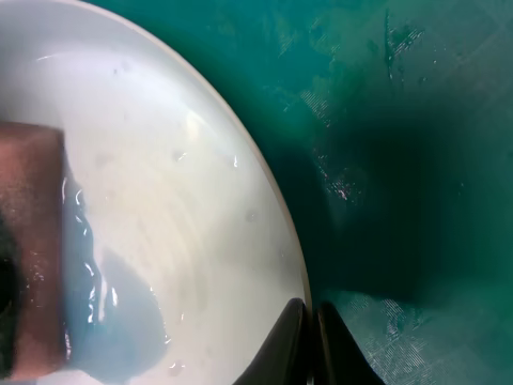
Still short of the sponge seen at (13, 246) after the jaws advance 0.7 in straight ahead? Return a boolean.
true

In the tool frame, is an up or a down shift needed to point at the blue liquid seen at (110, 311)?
down

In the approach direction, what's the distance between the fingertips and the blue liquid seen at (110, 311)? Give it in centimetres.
2.8

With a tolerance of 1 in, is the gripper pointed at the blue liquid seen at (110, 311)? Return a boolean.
false

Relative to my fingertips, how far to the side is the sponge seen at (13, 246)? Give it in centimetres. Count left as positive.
10.8

